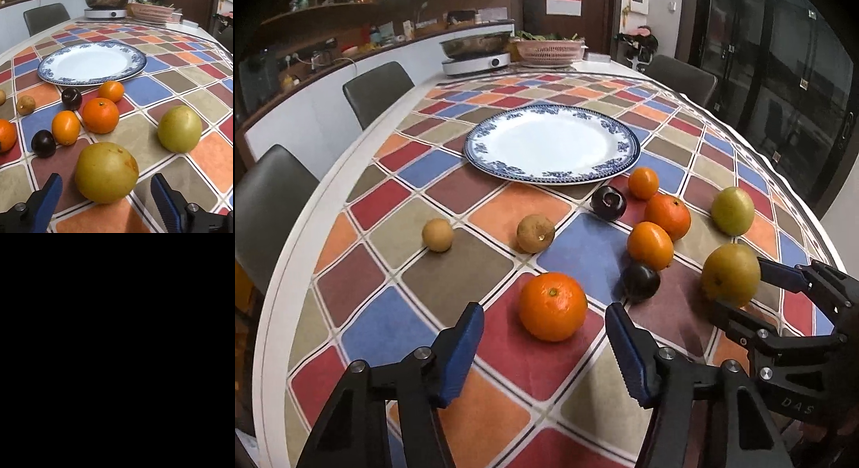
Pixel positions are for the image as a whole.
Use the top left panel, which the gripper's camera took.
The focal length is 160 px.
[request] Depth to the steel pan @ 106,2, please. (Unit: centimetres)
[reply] The camera is 66.8cm from the steel pan @ 106,2.
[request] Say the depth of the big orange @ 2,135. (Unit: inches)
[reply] About 5.5in from the camera.
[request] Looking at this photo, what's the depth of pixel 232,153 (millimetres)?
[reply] It's about 160mm away.
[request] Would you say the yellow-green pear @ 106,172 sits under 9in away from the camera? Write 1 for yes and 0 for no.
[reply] 1
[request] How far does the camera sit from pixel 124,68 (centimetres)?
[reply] 28.2cm, roughly.
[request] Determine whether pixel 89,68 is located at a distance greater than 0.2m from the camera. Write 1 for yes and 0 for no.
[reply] 1
